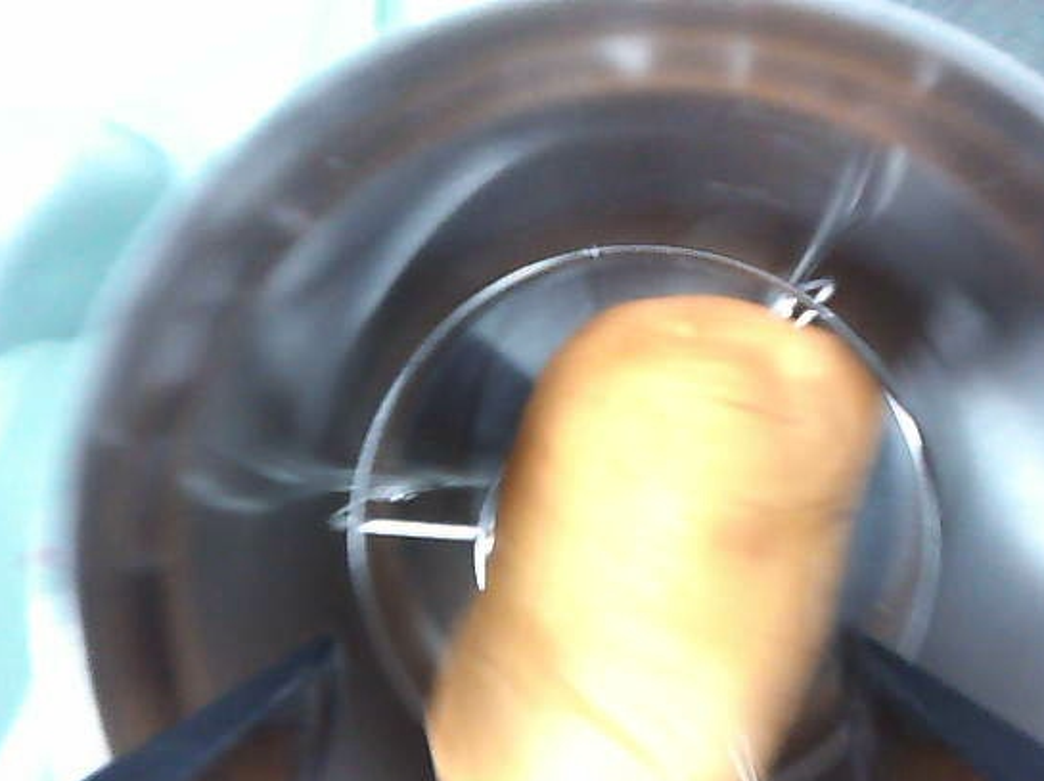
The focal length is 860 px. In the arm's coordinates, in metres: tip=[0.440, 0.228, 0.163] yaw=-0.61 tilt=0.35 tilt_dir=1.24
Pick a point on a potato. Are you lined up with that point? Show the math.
Potato: pixel (661, 586)
Going straight down, the gripper lands at: (597, 663)
Gap right in the image ~ 0.009 m
Gap up in the image ~ 0.012 m
Image right, in the arm's axes = (cos(yaw), sin(yaw)) = (cos(-0.61), sin(-0.61)) = (0.820, -0.573)
Image up, in the arm's axes = (-sin(yaw), cos(yaw)) = (0.573, 0.820)
Move = gap right * image right + gap up * image up = 0.009 * (0.820, -0.573) + 0.012 * (0.573, 0.820) = (0.014, 0.005) m
New position = tip + move = (0.440, 0.228) + (0.014, 0.005) = (0.454, 0.233) m
Length of the move = sqrt(0.014**2 + 0.005**2) = 0.015 m
Lined up (within 0.02 m)? 0.015 < 0.02, so yes
